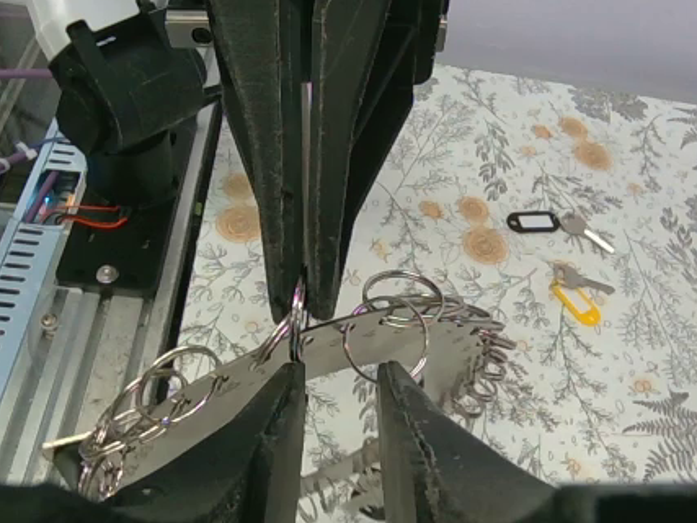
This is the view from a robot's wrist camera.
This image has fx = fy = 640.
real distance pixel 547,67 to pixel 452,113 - 187 mm
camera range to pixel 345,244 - 155 mm
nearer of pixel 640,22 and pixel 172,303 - Pixel 172,303
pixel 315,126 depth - 136 mm
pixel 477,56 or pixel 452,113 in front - Pixel 452,113
